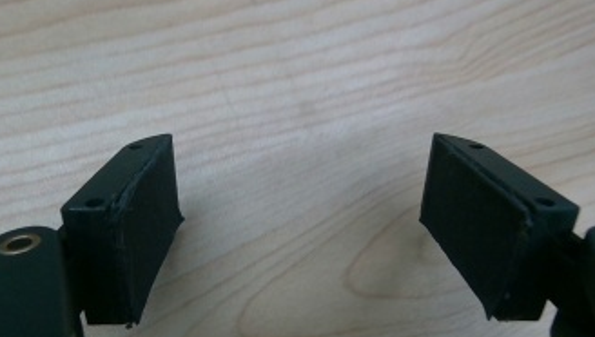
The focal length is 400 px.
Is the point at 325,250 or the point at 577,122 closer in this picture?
the point at 325,250

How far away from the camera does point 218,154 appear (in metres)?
0.115

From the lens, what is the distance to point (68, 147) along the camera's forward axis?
111 mm

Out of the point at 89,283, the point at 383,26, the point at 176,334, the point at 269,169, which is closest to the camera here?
the point at 89,283

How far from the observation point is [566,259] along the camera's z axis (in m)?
0.069

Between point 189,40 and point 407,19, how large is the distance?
7.9cm

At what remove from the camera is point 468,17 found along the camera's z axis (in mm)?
150

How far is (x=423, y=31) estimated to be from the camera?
145 mm

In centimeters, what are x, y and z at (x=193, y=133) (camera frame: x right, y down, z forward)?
(-3.2, -1.1, 11.7)

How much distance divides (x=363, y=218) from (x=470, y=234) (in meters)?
0.032

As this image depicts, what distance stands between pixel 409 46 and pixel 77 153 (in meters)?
0.114

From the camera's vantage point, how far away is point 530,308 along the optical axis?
7.6 cm

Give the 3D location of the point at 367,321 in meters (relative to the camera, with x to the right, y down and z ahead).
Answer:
(0.018, 0.039, 0.100)

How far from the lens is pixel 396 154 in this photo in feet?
0.398

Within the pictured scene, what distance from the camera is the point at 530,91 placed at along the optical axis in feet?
0.451

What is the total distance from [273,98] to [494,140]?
71mm

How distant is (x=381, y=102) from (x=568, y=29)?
84mm

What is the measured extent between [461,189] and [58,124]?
11.2cm

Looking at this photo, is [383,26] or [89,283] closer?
[89,283]

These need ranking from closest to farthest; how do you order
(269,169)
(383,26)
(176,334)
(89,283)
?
1. (89,283)
2. (176,334)
3. (269,169)
4. (383,26)

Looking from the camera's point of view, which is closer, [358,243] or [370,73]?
[358,243]

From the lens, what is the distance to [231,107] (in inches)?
4.83

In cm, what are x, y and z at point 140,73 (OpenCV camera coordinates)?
(-5.1, -3.1, 12.5)
